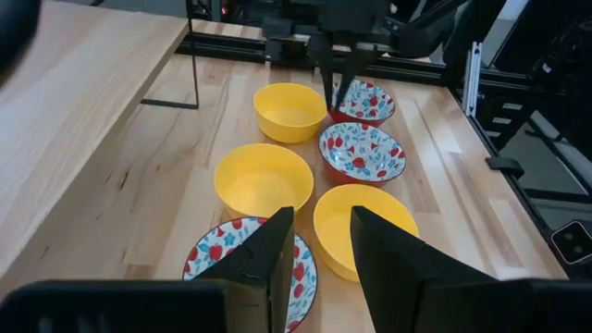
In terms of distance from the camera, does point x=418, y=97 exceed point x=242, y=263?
yes
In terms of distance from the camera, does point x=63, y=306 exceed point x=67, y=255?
no
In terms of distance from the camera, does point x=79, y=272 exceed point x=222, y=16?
no
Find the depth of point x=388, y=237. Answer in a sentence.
That's 79 millimetres.
